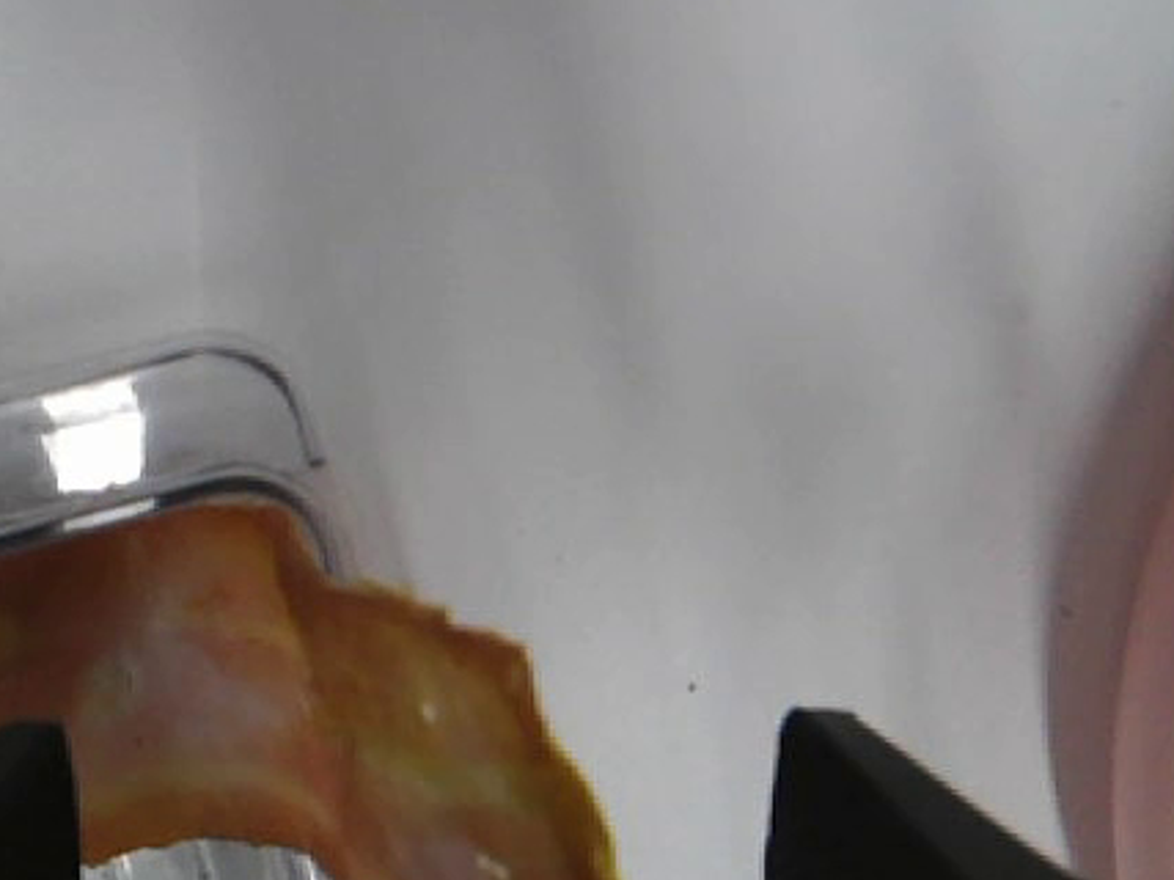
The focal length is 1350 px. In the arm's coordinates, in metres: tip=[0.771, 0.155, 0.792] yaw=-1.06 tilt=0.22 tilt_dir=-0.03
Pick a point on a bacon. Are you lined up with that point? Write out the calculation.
Bacon: at (248, 697)
Where the gripper would land: (417, 813)
Offset right in the picture ~ -0.015 m
Offset up in the picture ~ -0.008 m (measured in the arm's xy plane; from this camera angle, the point appears above the landing spot)
Picture right, in the arm's axes = (cos(yaw), sin(yaw)) = (cos(-1.06), sin(-1.06)) = (0.489, -0.872)
Picture up, in the arm's axes = (-sin(yaw), cos(yaw)) = (0.872, 0.489)
Move = offset right * picture right + offset up * picture up = -0.015 * (0.489, -0.872) + (-0.008) * (0.872, 0.489) = (-0.014, 0.009) m
Goal = tip + move = (0.771, 0.155) + (-0.014, 0.009) = (0.757, 0.164) m
Length of the move = sqrt((-0.014)**2 + 0.009**2) = 0.017 m
Lined up (within 0.02 m)? 0.017 < 0.02, so yes
